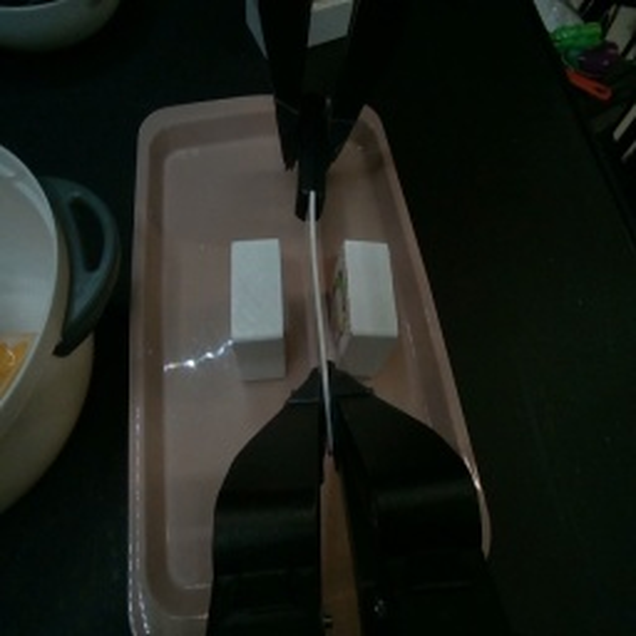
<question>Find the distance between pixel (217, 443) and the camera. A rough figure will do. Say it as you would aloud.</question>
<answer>Two hundred seven millimetres.</answer>
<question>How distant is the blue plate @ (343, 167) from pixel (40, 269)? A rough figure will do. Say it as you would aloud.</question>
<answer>Not in this picture.</answer>
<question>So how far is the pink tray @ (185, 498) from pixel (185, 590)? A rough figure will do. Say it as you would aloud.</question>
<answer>Thirty-two millimetres.</answer>
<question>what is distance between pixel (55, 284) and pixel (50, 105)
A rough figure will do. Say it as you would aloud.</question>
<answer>One hundred eighty-three millimetres.</answer>
